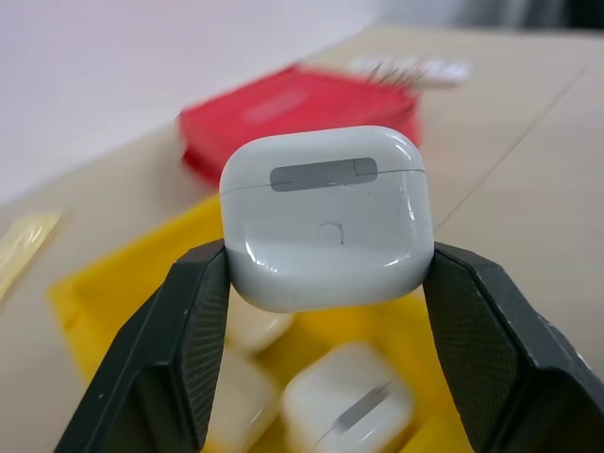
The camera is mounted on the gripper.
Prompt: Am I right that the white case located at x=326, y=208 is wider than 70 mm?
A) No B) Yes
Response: A

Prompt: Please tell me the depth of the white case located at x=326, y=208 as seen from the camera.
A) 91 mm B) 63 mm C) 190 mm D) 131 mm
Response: A

